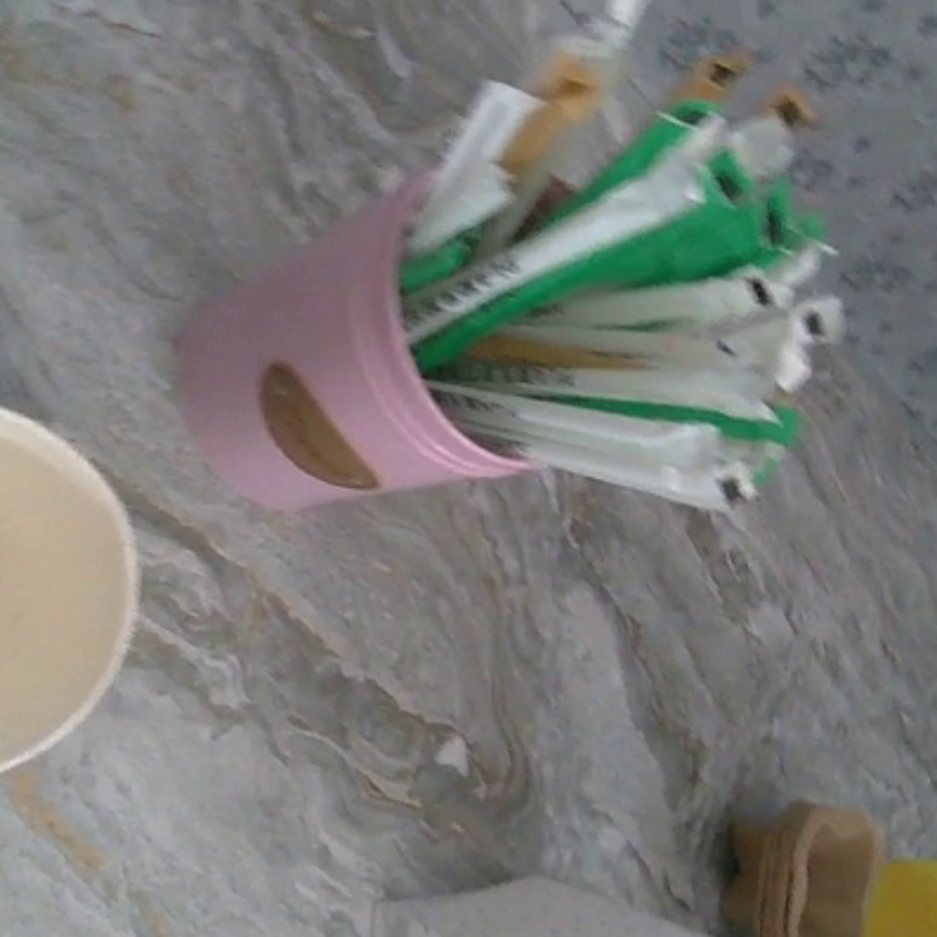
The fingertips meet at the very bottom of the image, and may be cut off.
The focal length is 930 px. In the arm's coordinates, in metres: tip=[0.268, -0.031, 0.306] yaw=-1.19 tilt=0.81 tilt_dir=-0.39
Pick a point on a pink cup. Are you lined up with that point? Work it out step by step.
Pink cup: at (308, 407)
Spot straight below the gripper: (20, 763)
Error right in the picture ≈ 0.103 m
Error up in the picture ≈ 0.111 m
Picture right, in the arm's axes = (cos(yaw), sin(yaw)) = (cos(-1.19), sin(-1.19)) = (0.372, -0.928)
Picture up, in the arm's axes = (-sin(yaw), cos(yaw)) = (0.928, 0.372)
Move = error right × picture right + error up × picture up = 0.103 × (0.372, -0.928) + 0.111 × (0.928, 0.372) = (0.141, -0.054) m
Goal = tip + move = (0.268, -0.031) + (0.141, -0.054) = (0.409, -0.085) m
Distance to move = √(0.141² + (-0.054)²) = 0.151 m
Lined up (within 0.02 m)? 0.151 ≥ 0.02, so no
